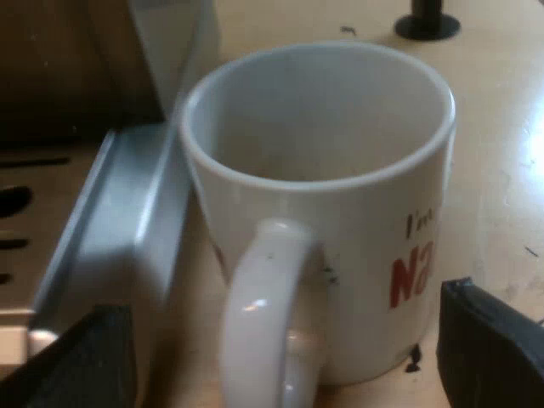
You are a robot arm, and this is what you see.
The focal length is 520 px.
Input: In this picture, how far from the camera is the table at (501, 127)? No need to be exact.
Output: 308mm
Input: Based on this photo, what's the distance between the mug at (340, 170) and the table at (501, 127)? No need to be exact.
Output: 147mm
Input: Which would the camera see as farther away: the handle at (263, 323) or the mug at (340, 170)?
Output: The mug
Input: What's the depth of the spot at (450, 362) in this frame? No need to be exact.
Output: 103mm
Input: how far away is the spot at (4, 92) from the camera in this shot
No need to be exact.
Output: 239mm
Input: Calculate the distance from the spot at (97, 56) to the handle at (263, 323). No need to be exact.
Output: 160mm
